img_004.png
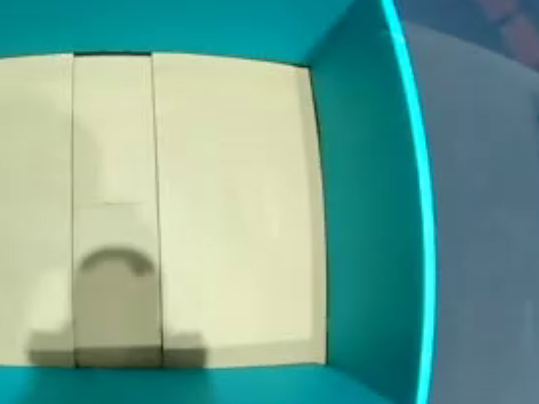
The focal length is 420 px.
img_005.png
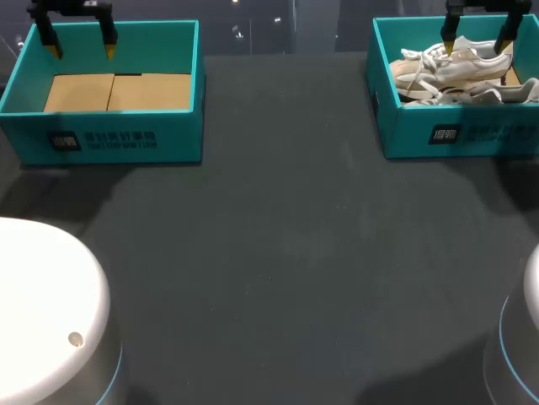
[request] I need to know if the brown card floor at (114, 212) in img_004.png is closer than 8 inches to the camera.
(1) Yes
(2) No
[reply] 2
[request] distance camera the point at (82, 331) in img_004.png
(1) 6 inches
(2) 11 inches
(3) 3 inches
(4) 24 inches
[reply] 2
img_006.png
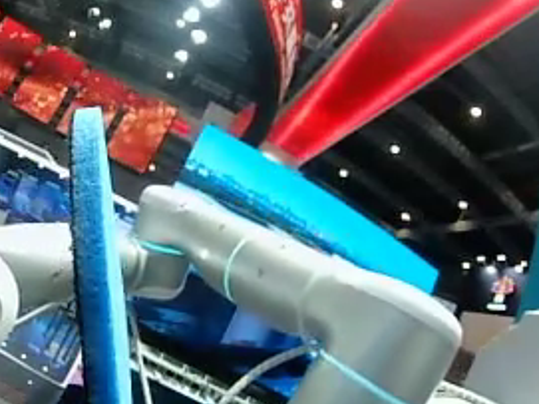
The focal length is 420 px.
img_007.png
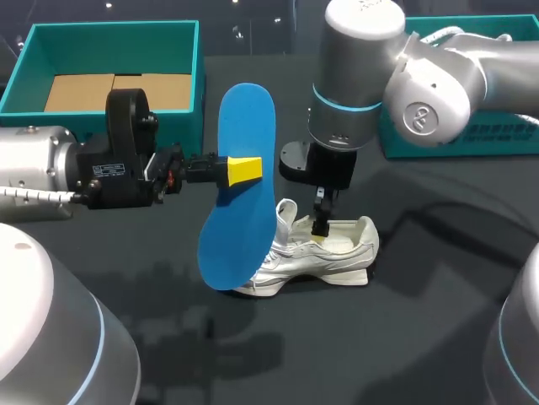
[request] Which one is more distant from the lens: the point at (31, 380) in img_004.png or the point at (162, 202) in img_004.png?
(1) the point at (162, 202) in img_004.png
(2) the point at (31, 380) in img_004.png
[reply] 1
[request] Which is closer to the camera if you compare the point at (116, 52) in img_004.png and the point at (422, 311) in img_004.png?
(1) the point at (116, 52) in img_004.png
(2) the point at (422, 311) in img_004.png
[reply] 2
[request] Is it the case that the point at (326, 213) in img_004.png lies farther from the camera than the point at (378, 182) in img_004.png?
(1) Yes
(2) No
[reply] 1
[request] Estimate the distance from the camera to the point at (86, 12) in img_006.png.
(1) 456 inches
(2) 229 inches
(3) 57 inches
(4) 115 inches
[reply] 2
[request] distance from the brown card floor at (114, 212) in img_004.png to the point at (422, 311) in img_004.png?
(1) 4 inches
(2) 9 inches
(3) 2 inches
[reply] 2
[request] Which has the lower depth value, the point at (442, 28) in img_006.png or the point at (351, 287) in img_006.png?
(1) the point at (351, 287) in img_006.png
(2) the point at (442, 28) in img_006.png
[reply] 1
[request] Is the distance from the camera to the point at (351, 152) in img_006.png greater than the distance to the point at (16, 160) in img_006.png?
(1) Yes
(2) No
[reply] 1
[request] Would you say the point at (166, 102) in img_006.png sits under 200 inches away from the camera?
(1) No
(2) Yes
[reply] 1
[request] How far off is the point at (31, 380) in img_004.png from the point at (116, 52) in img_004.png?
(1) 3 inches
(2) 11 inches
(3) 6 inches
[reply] 2
